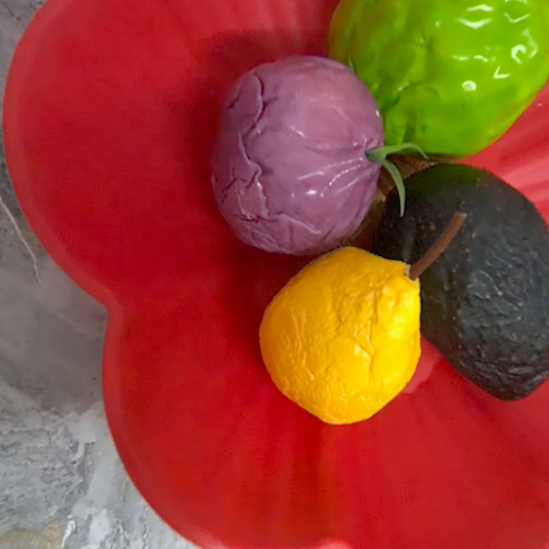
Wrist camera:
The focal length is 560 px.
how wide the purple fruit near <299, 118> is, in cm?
4.9 cm
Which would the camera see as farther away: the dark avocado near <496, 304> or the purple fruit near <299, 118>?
The dark avocado
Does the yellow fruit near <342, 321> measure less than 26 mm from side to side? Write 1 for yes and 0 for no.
0
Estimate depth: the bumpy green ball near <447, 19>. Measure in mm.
165 mm
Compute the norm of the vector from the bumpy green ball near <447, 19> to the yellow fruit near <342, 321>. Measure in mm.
90 mm
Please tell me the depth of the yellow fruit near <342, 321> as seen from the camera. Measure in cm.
16.3 cm
